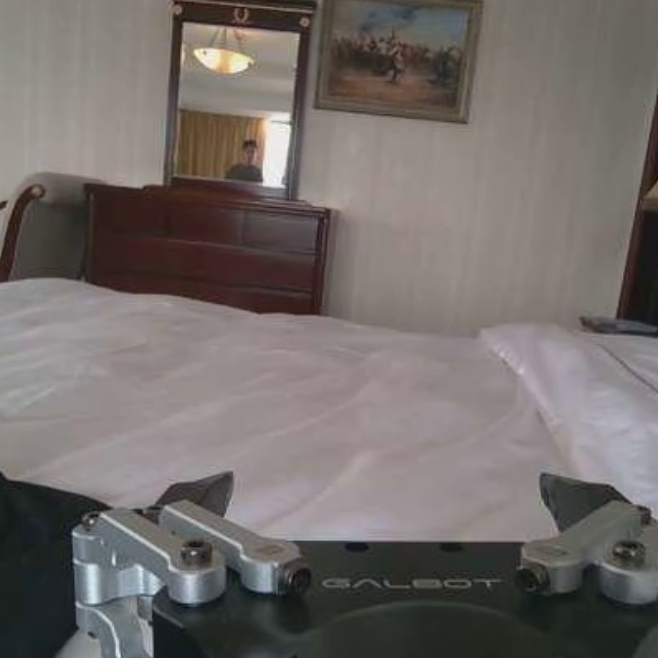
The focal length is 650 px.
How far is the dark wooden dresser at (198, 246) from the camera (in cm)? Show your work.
Actual size ≈ 113.1 cm
Edge pixels: (90, 232), (325, 263)
Size in the image = √((325 − 90)² + (263 − 232)²) = 237 px
Depth = focal length × actual size ÷ size in the image = 650 × 113.1 ÷ 237 = 310.2 cm
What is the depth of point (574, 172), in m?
3.40
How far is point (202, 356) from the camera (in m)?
1.04
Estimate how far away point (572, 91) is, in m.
3.33
